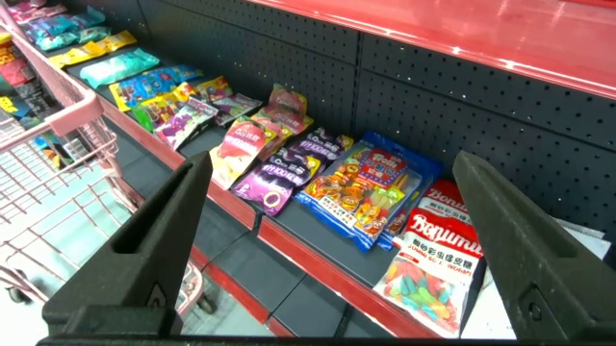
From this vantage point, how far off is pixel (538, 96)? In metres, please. Around 0.462 m.
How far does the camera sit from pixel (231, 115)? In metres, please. About 0.802 m.
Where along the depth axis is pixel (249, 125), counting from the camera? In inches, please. Somewhere near 28.0 in.
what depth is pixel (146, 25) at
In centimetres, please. Close to 107.2 cm.
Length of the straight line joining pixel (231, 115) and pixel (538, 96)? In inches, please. Looks like 24.8 in.
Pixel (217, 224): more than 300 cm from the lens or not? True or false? false
